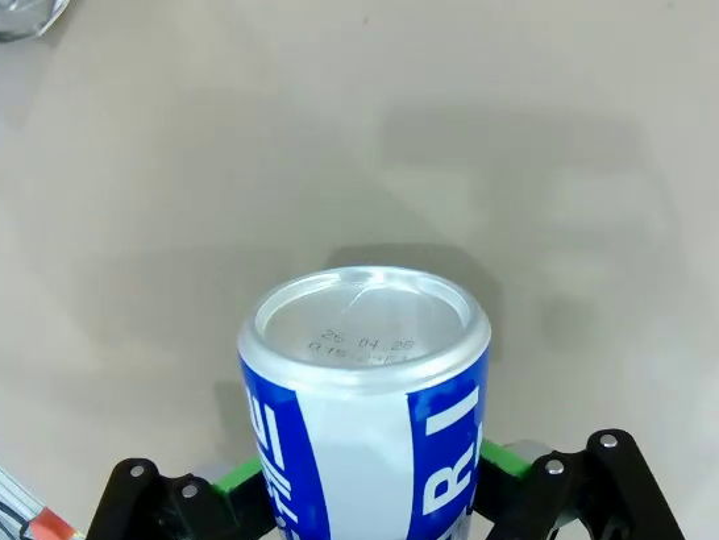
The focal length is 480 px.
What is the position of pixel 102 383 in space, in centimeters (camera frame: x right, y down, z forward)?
(-10.9, 4.8, 17.6)

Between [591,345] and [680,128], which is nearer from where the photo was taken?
[680,128]

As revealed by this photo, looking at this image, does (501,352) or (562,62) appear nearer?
(562,62)

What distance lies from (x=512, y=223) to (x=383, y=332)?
0.068 metres

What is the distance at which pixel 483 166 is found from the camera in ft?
0.442

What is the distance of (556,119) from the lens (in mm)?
128

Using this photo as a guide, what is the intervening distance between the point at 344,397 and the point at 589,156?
0.351ft

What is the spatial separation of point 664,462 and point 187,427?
0.661 feet

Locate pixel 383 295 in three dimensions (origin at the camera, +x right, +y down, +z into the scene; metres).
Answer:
(0.005, 0.005, 0.100)

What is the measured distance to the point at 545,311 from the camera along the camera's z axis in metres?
0.147

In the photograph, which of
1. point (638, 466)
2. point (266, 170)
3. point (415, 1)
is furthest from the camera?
point (266, 170)

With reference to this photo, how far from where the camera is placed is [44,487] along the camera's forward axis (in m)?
0.209

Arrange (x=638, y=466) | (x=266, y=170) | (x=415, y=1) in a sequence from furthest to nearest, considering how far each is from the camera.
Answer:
(x=266, y=170) → (x=415, y=1) → (x=638, y=466)

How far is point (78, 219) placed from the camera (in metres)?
0.154

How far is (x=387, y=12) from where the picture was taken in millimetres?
123

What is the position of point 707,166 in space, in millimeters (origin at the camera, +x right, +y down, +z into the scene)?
(115, -34, 125)

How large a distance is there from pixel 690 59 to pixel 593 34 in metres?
0.037

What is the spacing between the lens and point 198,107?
13.7cm

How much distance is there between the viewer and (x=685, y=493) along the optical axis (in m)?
0.168

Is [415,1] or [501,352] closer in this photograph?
[415,1]

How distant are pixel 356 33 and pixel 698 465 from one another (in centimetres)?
22.3

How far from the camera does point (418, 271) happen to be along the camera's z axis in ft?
0.341

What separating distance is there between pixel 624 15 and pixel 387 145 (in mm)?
86
